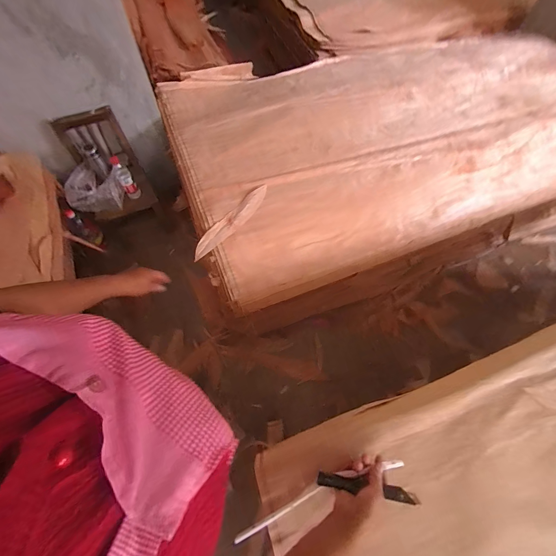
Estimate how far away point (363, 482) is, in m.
0.439
